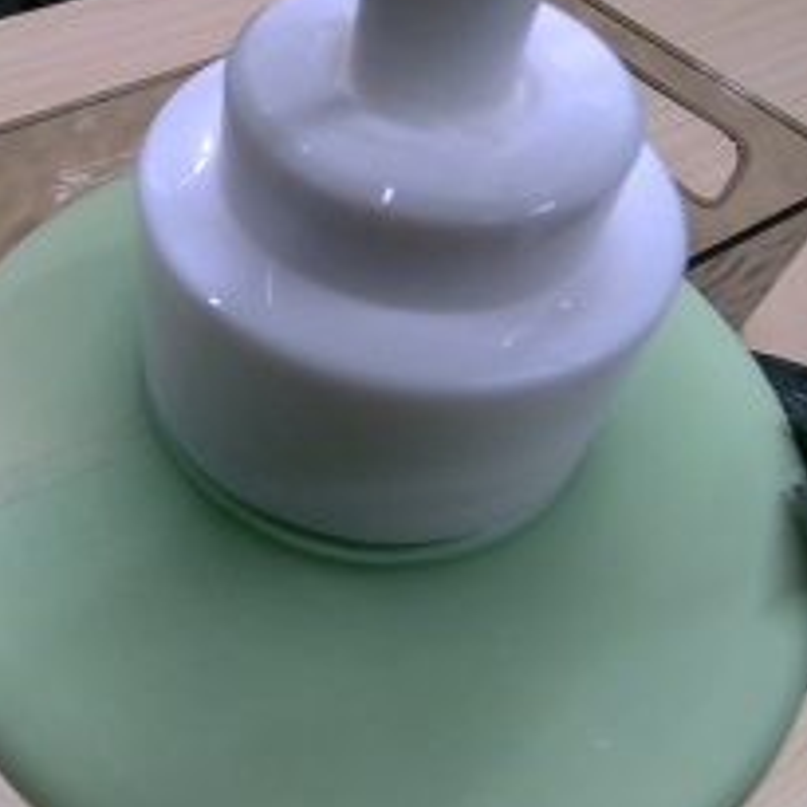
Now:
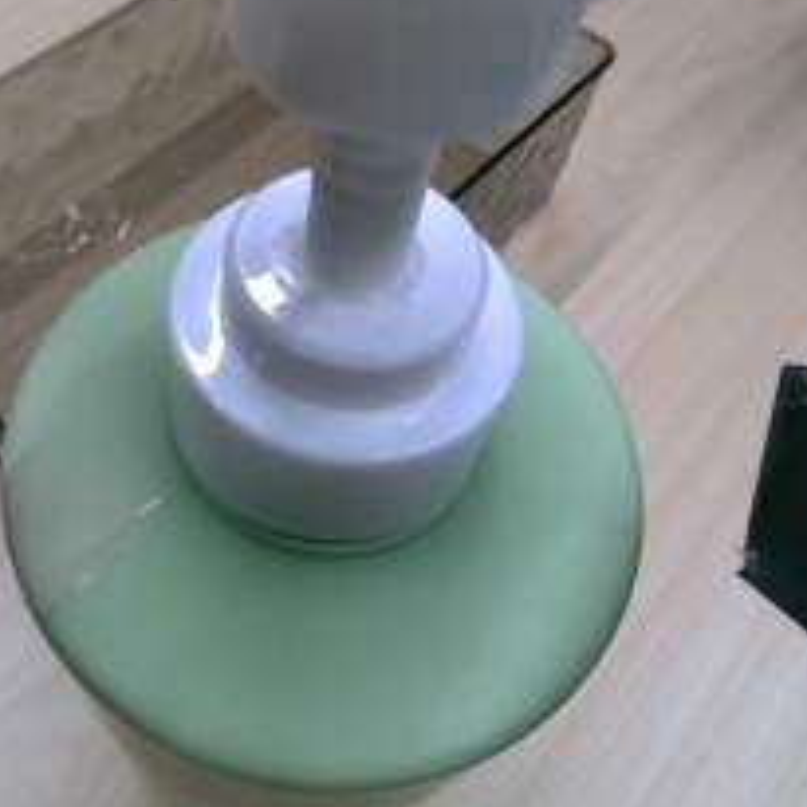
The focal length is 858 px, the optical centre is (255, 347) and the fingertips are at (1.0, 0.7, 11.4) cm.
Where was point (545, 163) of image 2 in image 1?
[747, 285]
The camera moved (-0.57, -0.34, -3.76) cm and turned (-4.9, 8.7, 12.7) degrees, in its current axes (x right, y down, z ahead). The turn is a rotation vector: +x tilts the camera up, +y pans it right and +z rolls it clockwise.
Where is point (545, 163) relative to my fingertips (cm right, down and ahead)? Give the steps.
In image 1: (747, 285)
Lens distortion: small
With the camera's turn undone = (747, 285) rotated by (4.9, -8.7, -12.7) degrees = (562, 130)
Shift in y = 130 - 163 = -33 px
Pixels from centre = 130 - 347 = -217 px
Depth = (focal length * move down - pixels from centre * move ahead) / shift = (858 * (-0.34) - (-217) * (-3.76)) / (-33) = (-291.72 - 815.92) / (-33) = -1107.64 / (-33) = 33.6 cm
Right of the camera = (x - centre x) * depth / focal length = (545 - 255) * 33.6 / 858 = 11.4 cm
Down from the camera = (y - centre y) * depth / focal length = (163 - 347) * 33.6 / 858 = -7.2 cm
Offset = (right, down, depth) - fingertips = (11.4, -7.2, 33.6) - (1.0, 0.7, 11.4) = (10.4, -7.9, 22.2) cm
Between the fingers? no
